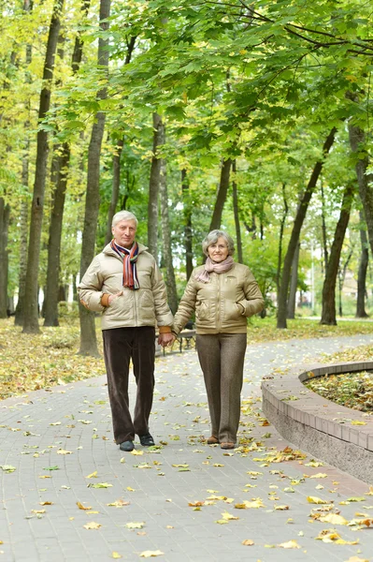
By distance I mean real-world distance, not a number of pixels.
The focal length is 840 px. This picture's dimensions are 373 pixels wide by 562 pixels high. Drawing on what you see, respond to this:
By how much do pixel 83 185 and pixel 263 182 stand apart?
7357 millimetres

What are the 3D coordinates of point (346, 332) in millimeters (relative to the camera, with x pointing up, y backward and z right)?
(-1839, -29688, 5667)

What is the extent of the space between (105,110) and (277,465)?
4.64 m

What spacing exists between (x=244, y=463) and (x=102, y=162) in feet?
81.1

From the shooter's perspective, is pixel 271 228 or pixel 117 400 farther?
pixel 271 228

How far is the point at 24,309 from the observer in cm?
2423

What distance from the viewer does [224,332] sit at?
823cm

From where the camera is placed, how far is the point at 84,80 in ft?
30.4

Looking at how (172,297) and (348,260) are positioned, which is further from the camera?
(348,260)

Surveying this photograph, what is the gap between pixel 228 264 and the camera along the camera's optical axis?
8.23m

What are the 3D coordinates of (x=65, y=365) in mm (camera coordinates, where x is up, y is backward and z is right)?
(-1665, -16484, -2374)

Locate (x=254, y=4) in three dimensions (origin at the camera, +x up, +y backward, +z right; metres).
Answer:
(2.96, -8.96, 0.73)

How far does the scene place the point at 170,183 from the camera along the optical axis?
48094mm

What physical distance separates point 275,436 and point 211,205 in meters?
34.2

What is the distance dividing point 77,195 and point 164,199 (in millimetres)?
9629

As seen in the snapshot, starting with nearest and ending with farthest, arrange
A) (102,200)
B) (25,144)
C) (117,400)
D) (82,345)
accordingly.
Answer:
(117,400), (82,345), (25,144), (102,200)

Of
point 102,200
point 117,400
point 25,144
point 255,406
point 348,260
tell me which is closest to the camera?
point 117,400

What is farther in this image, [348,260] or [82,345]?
[348,260]

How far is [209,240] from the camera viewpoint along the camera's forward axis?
27.0 feet

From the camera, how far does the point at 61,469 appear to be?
23.1ft

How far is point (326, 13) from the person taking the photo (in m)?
8.80

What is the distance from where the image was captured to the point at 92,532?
507 centimetres

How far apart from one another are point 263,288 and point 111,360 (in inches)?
1588
